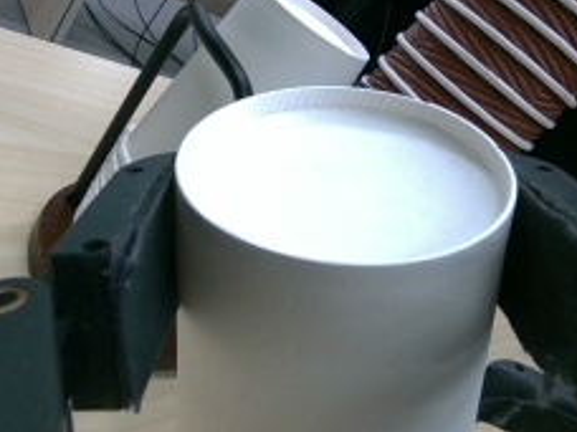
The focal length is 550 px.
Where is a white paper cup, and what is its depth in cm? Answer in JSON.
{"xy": [345, 183], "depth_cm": 9.0}
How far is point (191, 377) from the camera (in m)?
0.09
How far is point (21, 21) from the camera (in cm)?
170.7
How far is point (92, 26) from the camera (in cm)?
194.3
